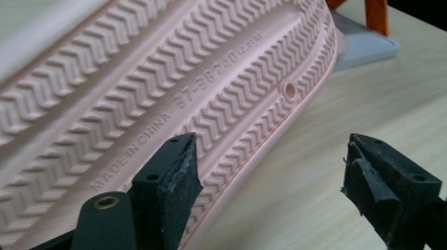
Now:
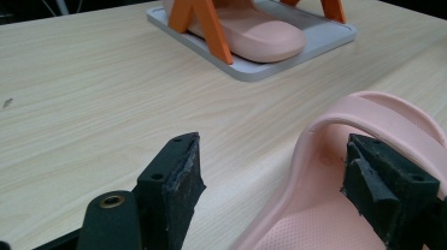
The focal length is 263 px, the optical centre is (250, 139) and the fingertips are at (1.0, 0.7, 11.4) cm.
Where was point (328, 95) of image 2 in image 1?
[364, 112]
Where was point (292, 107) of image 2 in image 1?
[324, 118]
